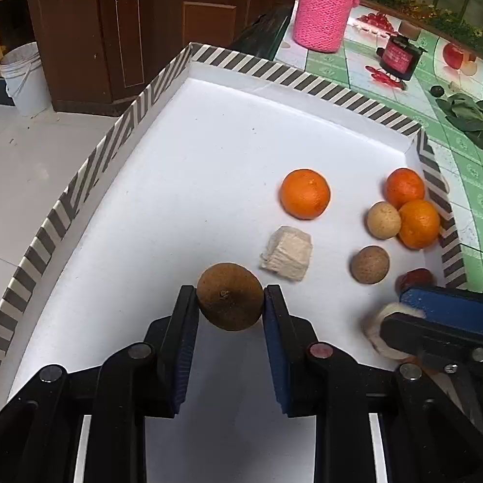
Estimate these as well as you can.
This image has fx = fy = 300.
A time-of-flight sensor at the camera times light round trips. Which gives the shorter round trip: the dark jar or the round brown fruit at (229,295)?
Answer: the round brown fruit
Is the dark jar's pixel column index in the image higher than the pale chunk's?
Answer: yes
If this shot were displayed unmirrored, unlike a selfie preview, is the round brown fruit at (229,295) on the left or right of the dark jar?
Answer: left
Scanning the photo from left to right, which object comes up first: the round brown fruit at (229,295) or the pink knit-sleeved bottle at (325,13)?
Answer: the round brown fruit
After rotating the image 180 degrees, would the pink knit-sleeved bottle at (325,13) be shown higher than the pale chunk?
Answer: no
